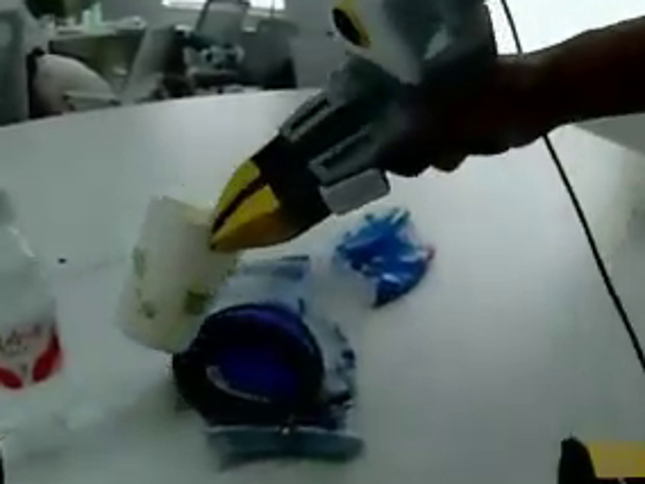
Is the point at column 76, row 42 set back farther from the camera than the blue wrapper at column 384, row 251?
yes
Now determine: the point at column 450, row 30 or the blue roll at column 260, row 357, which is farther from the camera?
blue roll at column 260, row 357
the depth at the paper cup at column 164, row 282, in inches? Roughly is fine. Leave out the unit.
11
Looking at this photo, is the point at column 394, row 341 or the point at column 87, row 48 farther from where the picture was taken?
point at column 87, row 48
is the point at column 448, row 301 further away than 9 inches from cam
yes
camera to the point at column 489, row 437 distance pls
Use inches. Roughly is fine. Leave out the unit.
13
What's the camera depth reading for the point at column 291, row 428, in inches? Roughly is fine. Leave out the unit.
12
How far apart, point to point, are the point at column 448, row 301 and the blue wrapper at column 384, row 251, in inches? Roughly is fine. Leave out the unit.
4
